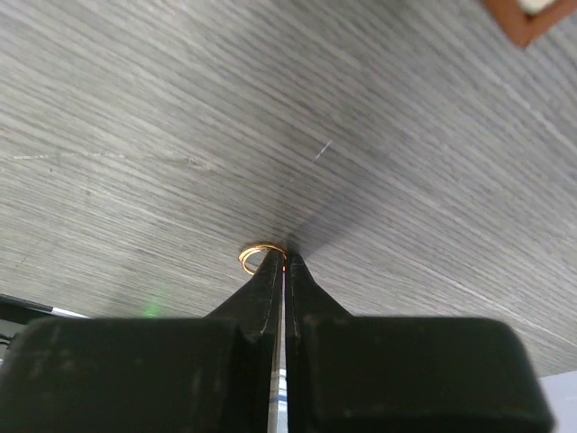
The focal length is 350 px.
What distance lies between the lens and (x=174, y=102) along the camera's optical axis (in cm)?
9.6

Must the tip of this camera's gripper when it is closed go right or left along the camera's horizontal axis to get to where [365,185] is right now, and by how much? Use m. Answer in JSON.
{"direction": "right", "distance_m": 0.028}

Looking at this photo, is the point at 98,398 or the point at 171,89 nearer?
the point at 98,398

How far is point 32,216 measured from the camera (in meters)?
0.136

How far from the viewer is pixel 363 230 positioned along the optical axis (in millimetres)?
135

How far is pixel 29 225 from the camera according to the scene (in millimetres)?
140

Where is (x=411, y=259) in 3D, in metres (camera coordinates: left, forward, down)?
(-0.051, 0.149, 0.018)

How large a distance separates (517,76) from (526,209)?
0.182 feet

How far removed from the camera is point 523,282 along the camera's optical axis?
0.159m

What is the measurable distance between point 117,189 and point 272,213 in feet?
0.181

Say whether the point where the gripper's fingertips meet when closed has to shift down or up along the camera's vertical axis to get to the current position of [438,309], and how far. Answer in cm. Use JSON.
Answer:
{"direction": "down", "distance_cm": 3.1}

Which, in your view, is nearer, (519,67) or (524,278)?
(519,67)

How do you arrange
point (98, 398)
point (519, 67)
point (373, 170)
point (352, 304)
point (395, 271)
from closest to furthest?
1. point (98, 398)
2. point (519, 67)
3. point (373, 170)
4. point (395, 271)
5. point (352, 304)

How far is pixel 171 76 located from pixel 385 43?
5.4 cm

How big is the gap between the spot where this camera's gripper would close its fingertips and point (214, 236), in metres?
0.030

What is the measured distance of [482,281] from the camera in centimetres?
16.0

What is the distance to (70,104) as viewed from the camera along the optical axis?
98mm

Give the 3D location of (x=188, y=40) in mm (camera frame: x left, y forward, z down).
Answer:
(24, 83, -42)

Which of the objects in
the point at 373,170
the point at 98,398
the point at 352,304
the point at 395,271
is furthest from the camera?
the point at 352,304

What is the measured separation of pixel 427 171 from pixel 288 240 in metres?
0.058

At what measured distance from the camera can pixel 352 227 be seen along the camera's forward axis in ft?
0.441

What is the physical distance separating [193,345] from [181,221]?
4.26 inches

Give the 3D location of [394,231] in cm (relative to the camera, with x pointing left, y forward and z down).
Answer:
(-4.0, 13.5, 0.6)

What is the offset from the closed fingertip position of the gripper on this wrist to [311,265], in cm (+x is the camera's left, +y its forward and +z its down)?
(-1.2, 0.6, 0.4)

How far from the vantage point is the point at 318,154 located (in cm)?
10.8

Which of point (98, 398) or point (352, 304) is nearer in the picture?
point (98, 398)

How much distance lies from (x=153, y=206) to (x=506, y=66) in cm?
11.6
